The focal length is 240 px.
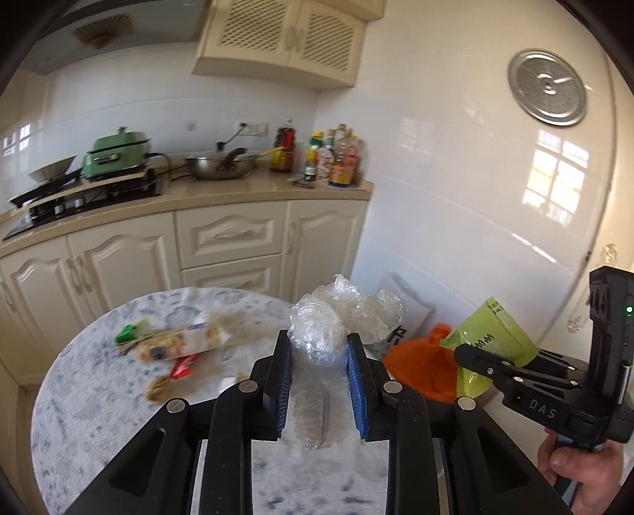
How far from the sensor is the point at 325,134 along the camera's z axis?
0.975 m

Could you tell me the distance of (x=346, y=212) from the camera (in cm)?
100.2

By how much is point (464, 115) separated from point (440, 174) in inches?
9.70

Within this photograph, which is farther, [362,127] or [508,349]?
[362,127]

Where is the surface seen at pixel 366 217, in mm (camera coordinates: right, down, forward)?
(218, -269, 1077)

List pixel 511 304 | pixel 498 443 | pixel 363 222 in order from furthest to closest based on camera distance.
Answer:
pixel 363 222, pixel 511 304, pixel 498 443

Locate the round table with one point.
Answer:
(79, 416)

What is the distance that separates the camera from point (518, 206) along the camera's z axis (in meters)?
0.529

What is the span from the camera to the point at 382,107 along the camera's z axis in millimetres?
840

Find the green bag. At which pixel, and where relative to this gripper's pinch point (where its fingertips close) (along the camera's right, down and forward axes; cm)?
(495, 333), offset (14.0, 1.0, 2.2)

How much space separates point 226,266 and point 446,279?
2.578 feet

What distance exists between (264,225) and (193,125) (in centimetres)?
68.2

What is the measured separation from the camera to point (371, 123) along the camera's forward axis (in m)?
0.916

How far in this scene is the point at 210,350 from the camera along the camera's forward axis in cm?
30.6

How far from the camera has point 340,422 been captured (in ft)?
0.301

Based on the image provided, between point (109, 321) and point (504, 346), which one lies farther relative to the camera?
point (109, 321)

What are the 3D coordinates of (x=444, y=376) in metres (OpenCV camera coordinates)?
(0.438, 0.346, 0.723)

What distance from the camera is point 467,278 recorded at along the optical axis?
0.731m

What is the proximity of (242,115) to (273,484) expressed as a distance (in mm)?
1352
